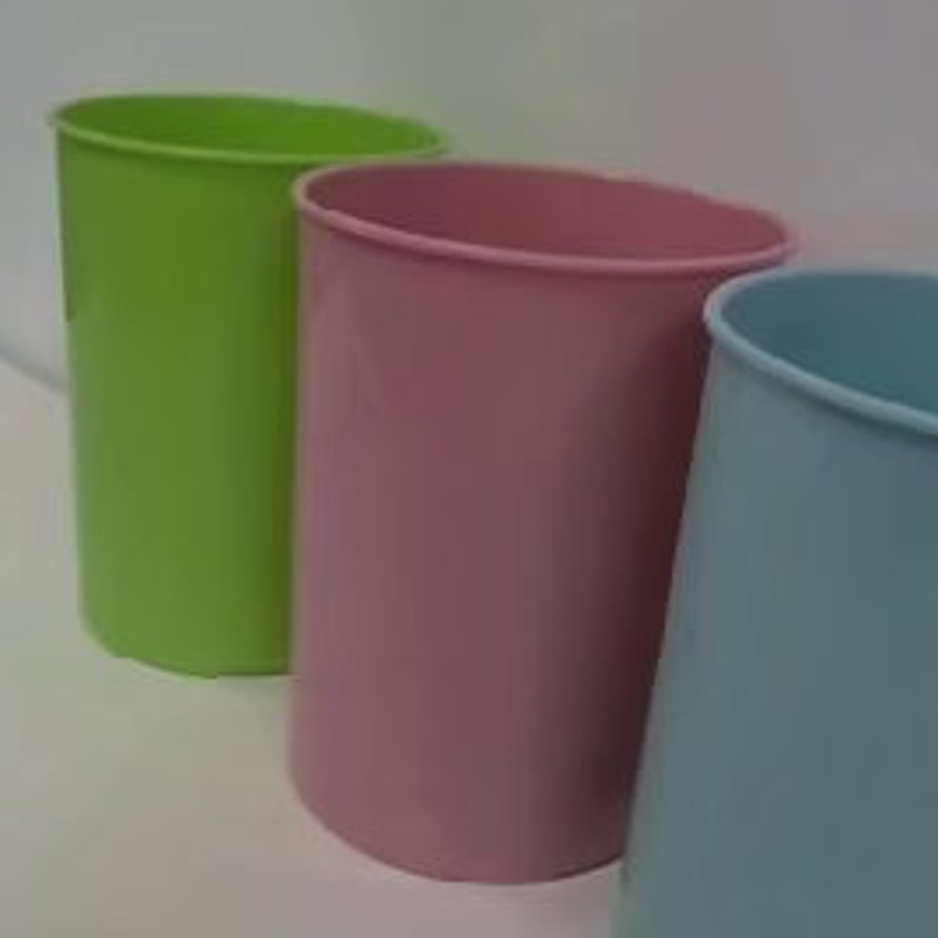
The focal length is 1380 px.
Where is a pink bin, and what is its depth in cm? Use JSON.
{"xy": [491, 428], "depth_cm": 41.0}
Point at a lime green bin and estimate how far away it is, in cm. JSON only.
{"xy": [176, 250], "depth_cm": 51.6}
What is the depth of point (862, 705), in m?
0.313
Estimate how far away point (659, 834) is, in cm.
38.7
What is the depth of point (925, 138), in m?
0.450
